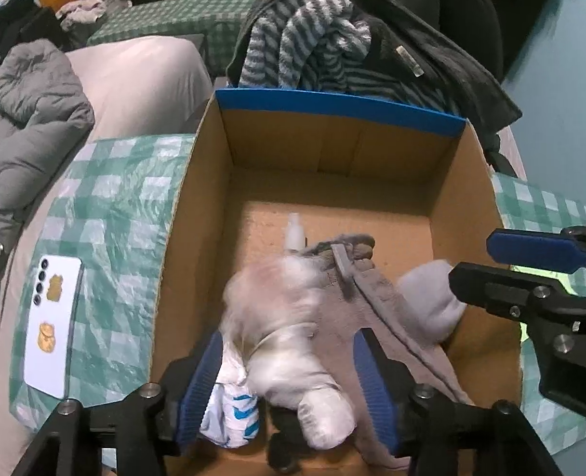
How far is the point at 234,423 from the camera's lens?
0.182 metres

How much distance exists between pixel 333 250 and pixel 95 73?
114.5 cm

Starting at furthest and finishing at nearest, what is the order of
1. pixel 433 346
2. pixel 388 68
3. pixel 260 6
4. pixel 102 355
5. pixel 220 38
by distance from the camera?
pixel 220 38, pixel 388 68, pixel 260 6, pixel 102 355, pixel 433 346

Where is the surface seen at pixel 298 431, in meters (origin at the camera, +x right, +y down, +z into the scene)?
(0.004, 0.136, 0.176)

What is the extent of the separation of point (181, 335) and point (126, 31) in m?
1.677

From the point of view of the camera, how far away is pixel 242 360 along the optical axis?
0.654 ft

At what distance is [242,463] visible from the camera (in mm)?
198

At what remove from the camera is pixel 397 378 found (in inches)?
3.20

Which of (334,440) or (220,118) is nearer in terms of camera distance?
(334,440)

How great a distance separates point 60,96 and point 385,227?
0.918 metres

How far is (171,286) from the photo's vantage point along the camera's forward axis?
0.561 ft

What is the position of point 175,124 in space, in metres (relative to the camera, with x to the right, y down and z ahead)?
(-0.394, -0.391, 0.891)

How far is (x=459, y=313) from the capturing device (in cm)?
20.8

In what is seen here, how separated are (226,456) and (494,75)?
665 millimetres

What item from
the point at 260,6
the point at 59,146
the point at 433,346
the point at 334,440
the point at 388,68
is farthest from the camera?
the point at 59,146

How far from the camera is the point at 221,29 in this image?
1121mm

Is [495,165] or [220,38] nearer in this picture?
[495,165]

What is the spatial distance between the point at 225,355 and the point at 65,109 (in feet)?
2.720

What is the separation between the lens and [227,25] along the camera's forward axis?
3.627 feet

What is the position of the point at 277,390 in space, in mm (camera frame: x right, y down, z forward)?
(-10, 97, 170)

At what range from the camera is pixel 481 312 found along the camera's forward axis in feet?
0.631

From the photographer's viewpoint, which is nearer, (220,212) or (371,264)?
(371,264)

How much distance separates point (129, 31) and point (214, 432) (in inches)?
68.10
